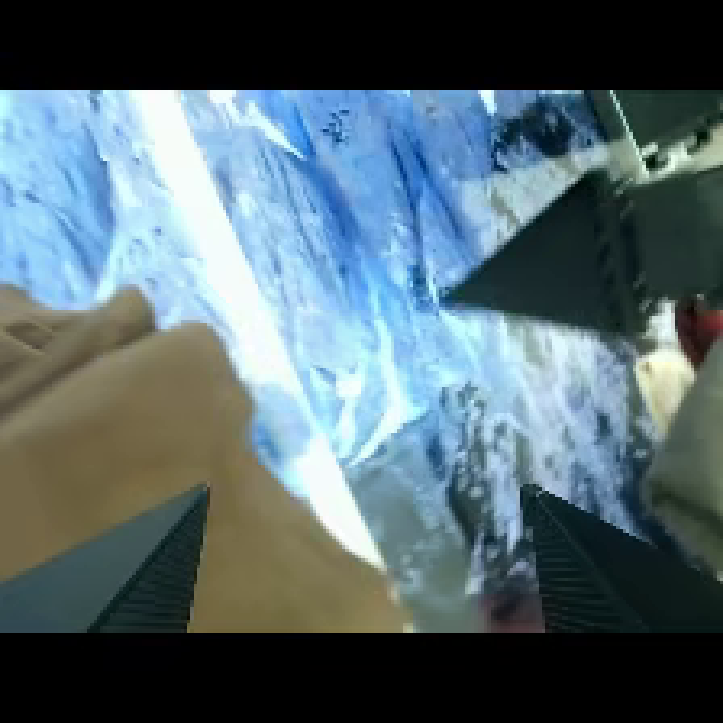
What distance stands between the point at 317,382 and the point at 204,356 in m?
0.062

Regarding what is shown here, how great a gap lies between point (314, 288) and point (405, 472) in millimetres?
107

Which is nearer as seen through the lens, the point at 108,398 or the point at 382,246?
the point at 108,398

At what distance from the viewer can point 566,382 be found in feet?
1.654

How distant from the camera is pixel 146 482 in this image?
12.02 inches

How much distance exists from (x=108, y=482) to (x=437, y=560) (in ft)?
0.590

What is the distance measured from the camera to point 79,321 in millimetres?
312

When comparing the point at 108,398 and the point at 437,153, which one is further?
the point at 437,153

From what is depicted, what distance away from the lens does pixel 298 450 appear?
1.189ft

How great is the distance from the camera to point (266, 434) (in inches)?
13.91

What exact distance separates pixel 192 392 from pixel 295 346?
0.066m

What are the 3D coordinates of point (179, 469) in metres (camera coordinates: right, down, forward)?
(-0.064, 0.039, 0.316)

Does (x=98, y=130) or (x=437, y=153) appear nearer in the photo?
(x=98, y=130)

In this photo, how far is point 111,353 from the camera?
316 millimetres

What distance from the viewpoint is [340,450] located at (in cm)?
38.0

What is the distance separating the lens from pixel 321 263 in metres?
0.413

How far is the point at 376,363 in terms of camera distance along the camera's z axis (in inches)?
16.35

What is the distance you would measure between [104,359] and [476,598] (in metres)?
0.226

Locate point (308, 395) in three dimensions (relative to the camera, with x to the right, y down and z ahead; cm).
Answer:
(-1.4, 1.0, 37.8)

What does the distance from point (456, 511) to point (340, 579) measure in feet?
0.315

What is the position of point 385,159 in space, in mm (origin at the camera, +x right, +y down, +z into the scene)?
(30, -131, 473)
